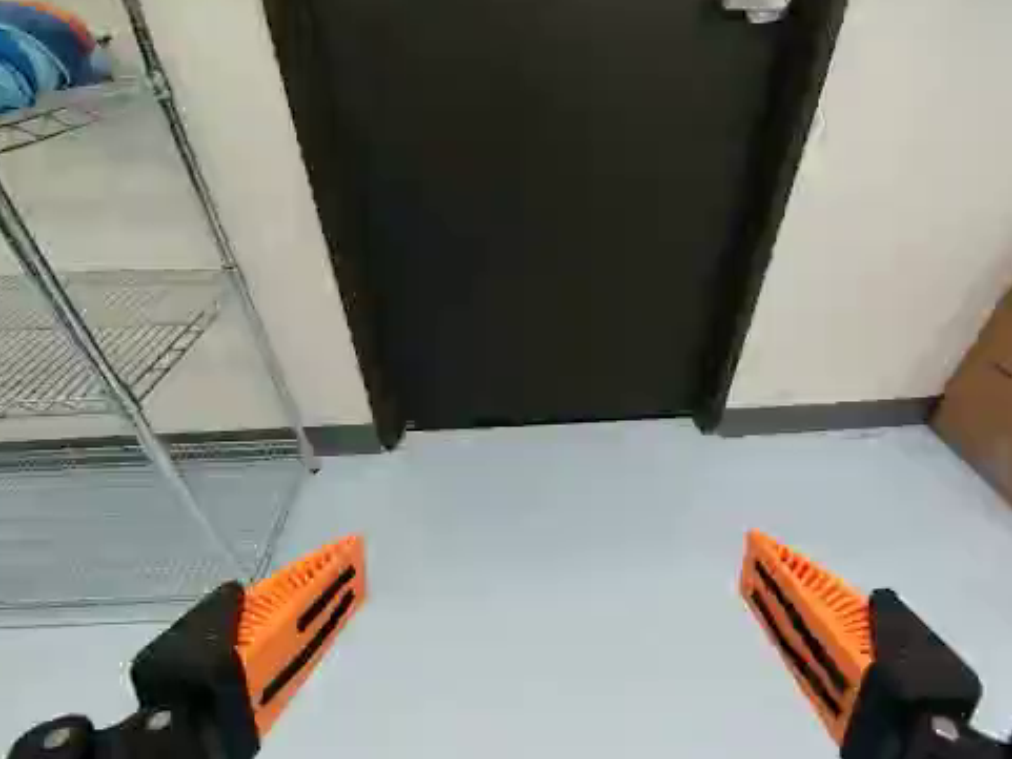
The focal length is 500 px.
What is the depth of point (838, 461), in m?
1.38
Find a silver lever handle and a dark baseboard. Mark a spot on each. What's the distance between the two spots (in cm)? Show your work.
Silver lever handle: pixel (764, 1), depth ≈ 85.1 cm
Dark baseboard: pixel (741, 421), depth ≈ 144.7 cm
Gap across the image ≈ 73.7 cm
Depth gap = 144.7 - 85.1 = 59.6 cm
Distance = sqrt(gap across the image^2 + depth gap^2) = sqrt(73.7^2 + 59.6^2) = 94.8 cm
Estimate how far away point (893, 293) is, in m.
1.24
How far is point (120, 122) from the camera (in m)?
0.88
